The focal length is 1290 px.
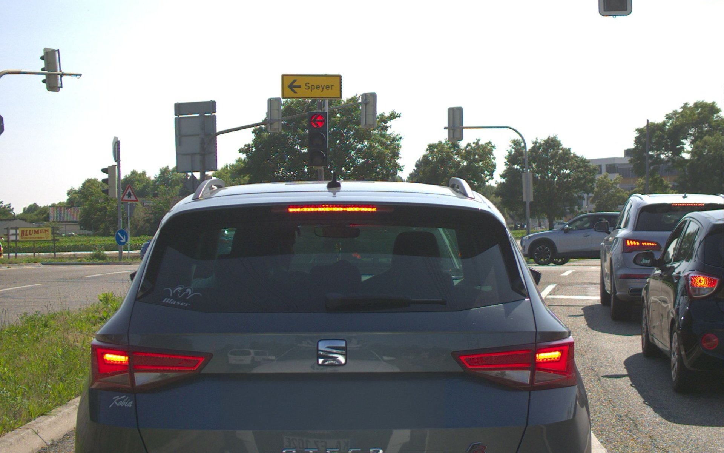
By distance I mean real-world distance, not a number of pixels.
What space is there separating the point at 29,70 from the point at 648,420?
1247 inches

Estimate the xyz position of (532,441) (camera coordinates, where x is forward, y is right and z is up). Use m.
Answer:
(3.93, 0.53, -0.66)

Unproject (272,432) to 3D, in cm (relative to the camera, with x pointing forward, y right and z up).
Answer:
(400, -27, -65)

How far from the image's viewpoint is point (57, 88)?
132 feet

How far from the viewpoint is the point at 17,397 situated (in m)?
9.09

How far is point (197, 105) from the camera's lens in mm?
52769

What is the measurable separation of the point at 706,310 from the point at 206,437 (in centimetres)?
687

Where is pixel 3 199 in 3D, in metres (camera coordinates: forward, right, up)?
(36.42, -10.03, 0.63)

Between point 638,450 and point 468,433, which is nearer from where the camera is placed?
point 468,433

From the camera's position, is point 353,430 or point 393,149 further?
point 393,149

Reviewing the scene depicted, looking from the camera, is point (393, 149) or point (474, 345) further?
point (393, 149)

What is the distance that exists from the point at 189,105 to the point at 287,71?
27231mm

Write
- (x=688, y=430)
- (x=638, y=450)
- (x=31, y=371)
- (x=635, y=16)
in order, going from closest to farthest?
(x=638, y=450) < (x=688, y=430) < (x=31, y=371) < (x=635, y=16)

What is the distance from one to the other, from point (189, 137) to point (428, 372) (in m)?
49.8

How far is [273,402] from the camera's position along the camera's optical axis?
13.1 feet

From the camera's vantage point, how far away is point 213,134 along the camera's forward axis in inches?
2047

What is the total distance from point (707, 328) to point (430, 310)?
6337 millimetres

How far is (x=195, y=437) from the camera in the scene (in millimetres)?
4008

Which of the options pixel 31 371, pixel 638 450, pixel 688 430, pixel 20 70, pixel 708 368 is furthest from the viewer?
pixel 20 70

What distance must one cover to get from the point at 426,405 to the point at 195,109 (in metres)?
49.6

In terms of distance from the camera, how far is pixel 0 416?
26.9 feet

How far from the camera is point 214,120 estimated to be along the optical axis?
2048 inches

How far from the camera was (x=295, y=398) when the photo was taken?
3.97 metres
